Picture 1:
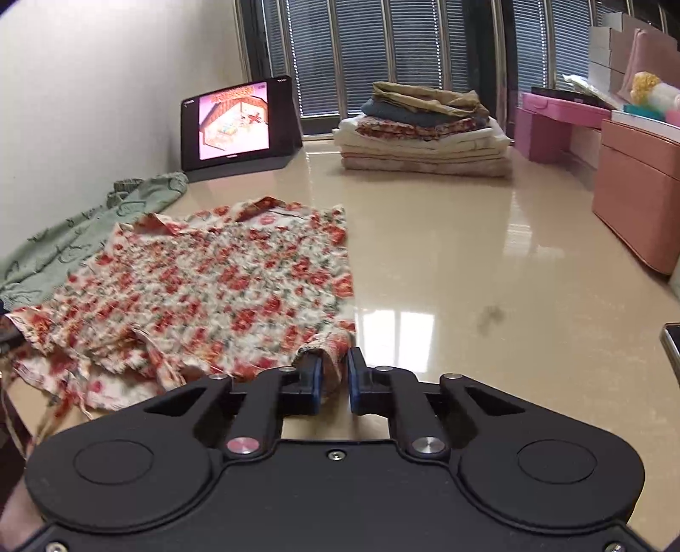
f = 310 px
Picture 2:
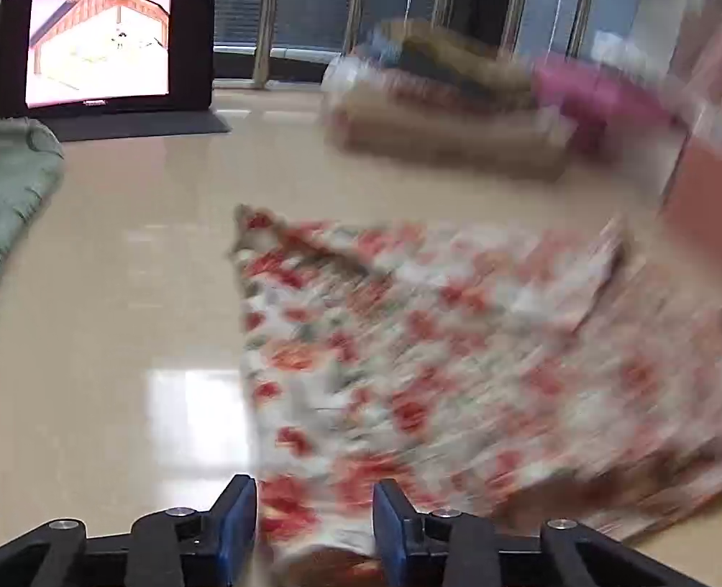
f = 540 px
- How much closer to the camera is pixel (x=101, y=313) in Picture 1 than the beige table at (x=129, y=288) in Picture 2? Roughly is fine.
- 3 inches
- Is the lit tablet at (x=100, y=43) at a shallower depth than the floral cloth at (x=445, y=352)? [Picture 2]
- No
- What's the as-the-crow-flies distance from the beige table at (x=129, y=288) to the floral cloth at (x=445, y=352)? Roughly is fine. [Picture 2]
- Approx. 7 inches
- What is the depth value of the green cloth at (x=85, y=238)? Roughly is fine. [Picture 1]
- Approx. 15 inches
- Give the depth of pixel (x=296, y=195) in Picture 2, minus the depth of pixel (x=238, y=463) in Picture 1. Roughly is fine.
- 15 inches
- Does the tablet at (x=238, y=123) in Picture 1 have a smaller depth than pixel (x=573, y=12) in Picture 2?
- Yes
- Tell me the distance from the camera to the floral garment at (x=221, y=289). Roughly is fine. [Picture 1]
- Approx. 9 inches
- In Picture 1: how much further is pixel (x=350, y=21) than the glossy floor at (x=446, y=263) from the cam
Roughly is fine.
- Approx. 13 inches
